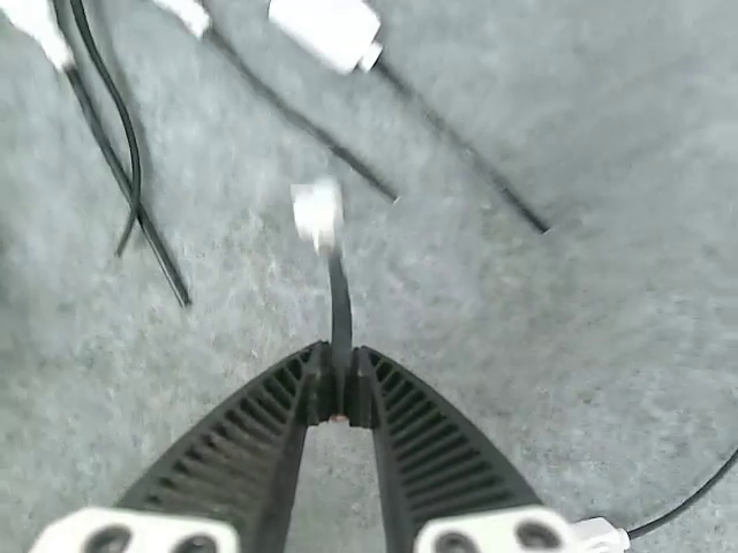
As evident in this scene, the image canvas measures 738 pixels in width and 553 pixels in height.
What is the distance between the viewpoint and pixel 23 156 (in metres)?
0.272

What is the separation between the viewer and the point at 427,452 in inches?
3.74

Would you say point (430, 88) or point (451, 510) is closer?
point (451, 510)

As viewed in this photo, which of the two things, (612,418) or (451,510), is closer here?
(451,510)

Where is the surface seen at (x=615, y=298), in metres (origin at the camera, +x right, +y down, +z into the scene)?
(0.150, 0.016, 0.314)

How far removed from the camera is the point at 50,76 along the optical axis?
27.6 cm

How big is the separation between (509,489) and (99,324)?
25.0cm

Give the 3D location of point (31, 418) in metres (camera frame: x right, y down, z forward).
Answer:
(-0.170, 0.076, 0.269)

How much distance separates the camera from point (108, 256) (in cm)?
27.7

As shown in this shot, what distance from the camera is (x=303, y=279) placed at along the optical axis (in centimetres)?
28.5

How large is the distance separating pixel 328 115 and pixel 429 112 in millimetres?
57

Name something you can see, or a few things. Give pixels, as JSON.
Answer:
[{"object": "black cord", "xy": [340, 302]}, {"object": "small white plug", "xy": [317, 212]}]

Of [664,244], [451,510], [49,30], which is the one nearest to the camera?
[451,510]

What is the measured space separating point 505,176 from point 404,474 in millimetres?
242

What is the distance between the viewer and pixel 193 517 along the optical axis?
7.6 centimetres

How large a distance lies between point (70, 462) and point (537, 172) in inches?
11.82

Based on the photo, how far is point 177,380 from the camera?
0.281 metres

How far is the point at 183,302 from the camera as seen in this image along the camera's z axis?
282 millimetres
